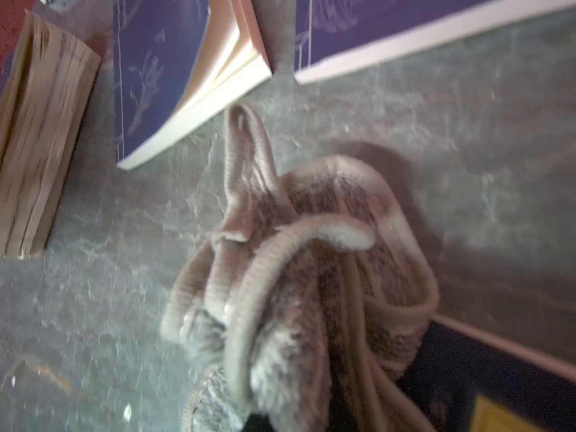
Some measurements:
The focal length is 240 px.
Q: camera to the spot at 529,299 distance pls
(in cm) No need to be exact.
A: That's 8 centimetres.
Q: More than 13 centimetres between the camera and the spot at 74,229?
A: yes
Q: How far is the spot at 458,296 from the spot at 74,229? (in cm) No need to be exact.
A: I'd say 28 centimetres.
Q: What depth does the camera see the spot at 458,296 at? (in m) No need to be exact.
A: 0.09 metres from the camera.
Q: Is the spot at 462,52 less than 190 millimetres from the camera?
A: yes
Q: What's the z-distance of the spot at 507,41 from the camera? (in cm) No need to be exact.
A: Looks like 10 centimetres.
